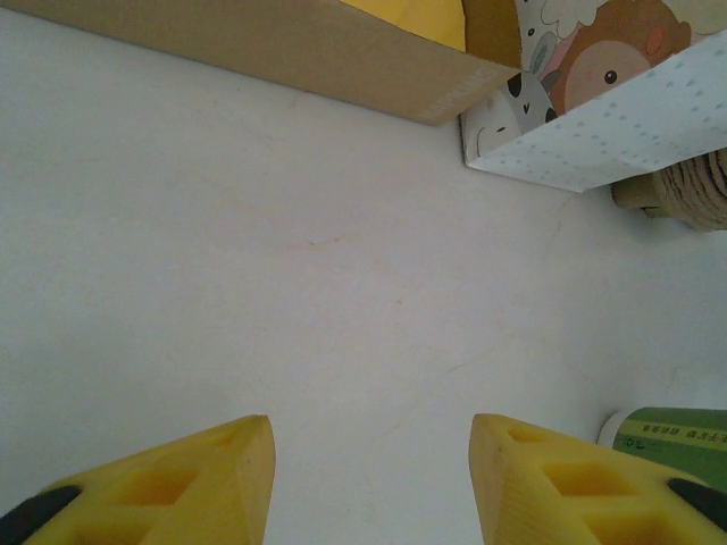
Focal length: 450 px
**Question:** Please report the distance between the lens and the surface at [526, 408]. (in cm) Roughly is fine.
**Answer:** about 25 cm

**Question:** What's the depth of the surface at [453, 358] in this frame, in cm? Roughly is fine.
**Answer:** about 23 cm

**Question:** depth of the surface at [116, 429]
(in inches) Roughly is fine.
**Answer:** about 6 in

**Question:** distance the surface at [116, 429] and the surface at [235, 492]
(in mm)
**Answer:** about 99 mm

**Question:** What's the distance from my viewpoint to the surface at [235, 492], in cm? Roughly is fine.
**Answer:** about 7 cm

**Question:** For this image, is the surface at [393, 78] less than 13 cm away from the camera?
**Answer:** no

